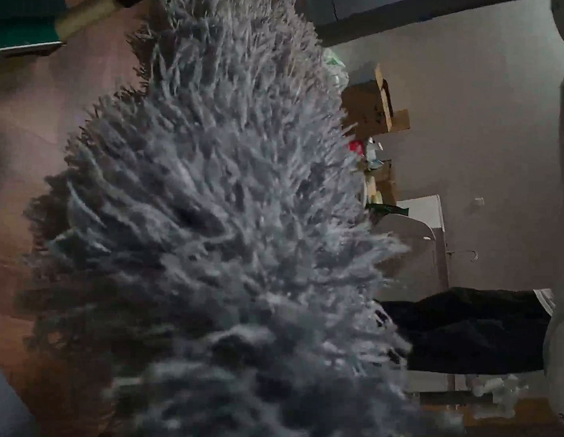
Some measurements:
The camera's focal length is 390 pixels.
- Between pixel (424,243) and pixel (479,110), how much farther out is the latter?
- 0.96 m
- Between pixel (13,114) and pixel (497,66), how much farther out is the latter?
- 2.40 m
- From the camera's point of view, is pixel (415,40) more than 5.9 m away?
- no
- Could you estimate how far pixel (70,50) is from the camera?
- 1.01 m
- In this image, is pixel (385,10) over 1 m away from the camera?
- yes
